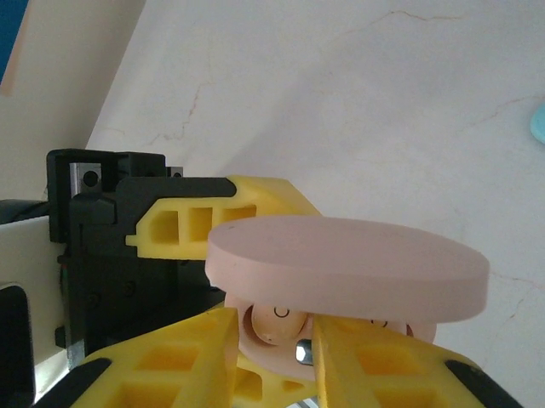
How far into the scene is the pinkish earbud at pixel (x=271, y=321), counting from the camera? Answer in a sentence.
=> Measured from the camera, the pinkish earbud at pixel (x=271, y=321) is 9.4 cm away.
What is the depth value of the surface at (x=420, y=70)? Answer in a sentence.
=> The distance between the lens and the surface at (x=420, y=70) is 35.1 cm.
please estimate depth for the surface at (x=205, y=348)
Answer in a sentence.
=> From where the picture was taken, the surface at (x=205, y=348) is about 6.8 cm away.
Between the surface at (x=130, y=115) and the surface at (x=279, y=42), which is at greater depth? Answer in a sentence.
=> Checking the surface at (x=130, y=115) against the surface at (x=279, y=42), the farther from the camera turns out to be the surface at (x=130, y=115).
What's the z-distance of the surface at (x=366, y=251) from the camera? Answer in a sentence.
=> The distance between the lens and the surface at (x=366, y=251) is 6.5 cm.
